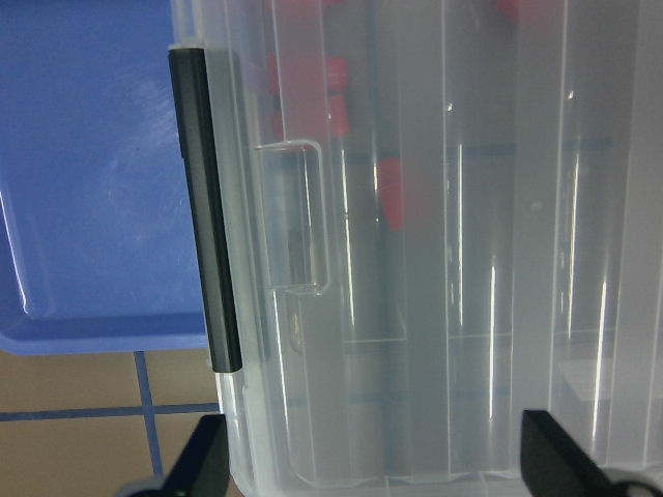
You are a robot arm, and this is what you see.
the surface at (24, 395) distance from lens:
479 millimetres
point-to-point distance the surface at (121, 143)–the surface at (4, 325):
200 millimetres
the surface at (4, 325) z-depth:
438 millimetres
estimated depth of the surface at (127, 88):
409 millimetres
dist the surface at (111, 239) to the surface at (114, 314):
73 millimetres
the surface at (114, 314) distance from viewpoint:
457 millimetres
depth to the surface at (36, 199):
431 millimetres
